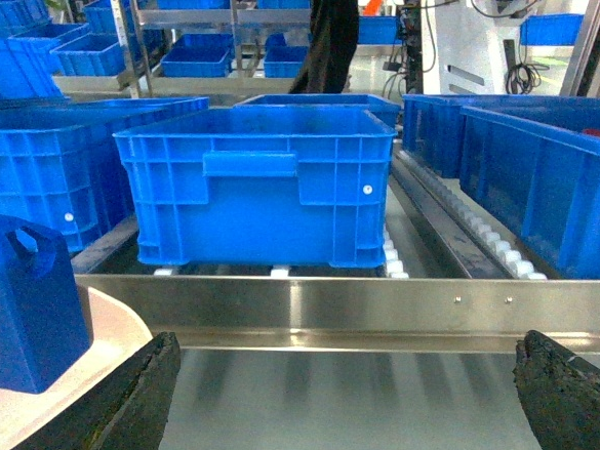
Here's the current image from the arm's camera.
**Give me the range from the camera to the beige tray. Reply in plain English.**
I'd say 21.7 centimetres.

**Is the beige tray sitting left or right of the fingertips? Reply in plain English.**
From what I can see, left.

**wrist view, how much up or down to line the jaws with the beige tray? Reply in plain English.**
Shift 11.3 centimetres down to line up.

